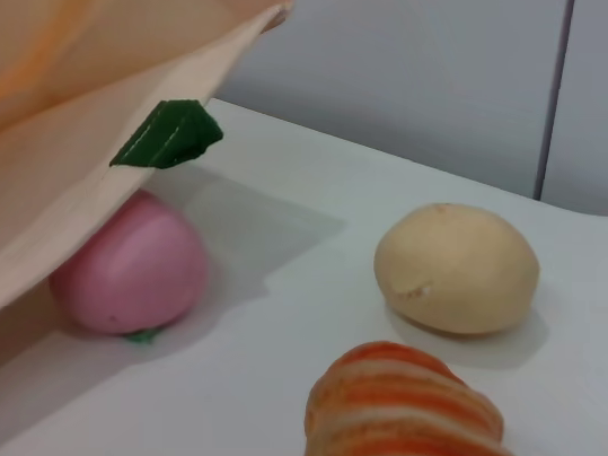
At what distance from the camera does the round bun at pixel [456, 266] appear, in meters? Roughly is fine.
About 0.26 m from the camera.

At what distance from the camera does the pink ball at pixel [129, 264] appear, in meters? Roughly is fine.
About 0.27 m from the camera.

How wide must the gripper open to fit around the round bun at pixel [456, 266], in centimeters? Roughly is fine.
It's about 6 cm across.

